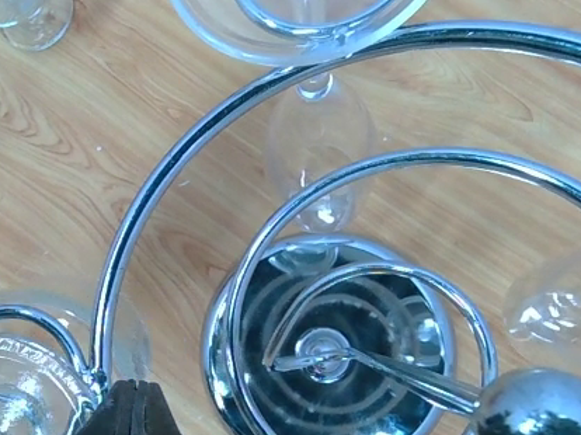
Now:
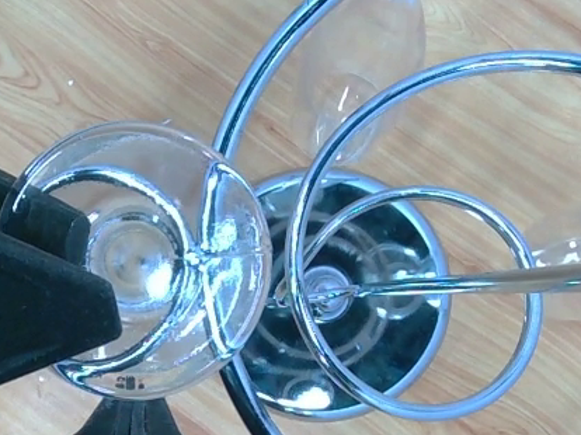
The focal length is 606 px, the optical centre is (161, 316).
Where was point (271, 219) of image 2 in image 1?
[280, 275]
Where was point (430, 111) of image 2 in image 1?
[441, 169]
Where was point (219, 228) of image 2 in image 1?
moved
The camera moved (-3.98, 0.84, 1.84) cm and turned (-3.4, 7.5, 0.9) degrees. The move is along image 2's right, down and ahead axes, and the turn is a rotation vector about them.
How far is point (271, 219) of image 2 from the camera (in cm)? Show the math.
Same point in image 1: (280, 275)
Lens distortion: small
Without the rotation = (280, 275) rotated by (3.4, -7.5, -0.9) degrees = (199, 238)
Disparity in x = 199 - 271 = -72 px
Pixels from centre = 199 - 161 = 38 px
Depth = (focal length × move right - pixels from centre × move ahead) / disparity = (606 × (-3.98) - 38 × 1.84) / (-72) = (-2411.88 - 69.92) / (-72) = -2481.8 / (-72) = 34.5 cm
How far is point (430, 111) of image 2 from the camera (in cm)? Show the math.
Same point in image 1: (441, 169)
Lens distortion: small
Without the rotation = (441, 169) rotated by (3.4, -7.5, -0.9) degrees = (351, 135)
Disparity in x = 351 - 430 = -79 px
Pixels from centre = 351 - 161 = 190 px
Depth = (focal length × move right - pixels from centre × move ahead) / disparity = (606 × (-3.98) - 190 × 1.84) / (-79) = (-2411.88 - 349.6) / (-79) = -2761.48 / (-79) = 35.0 cm
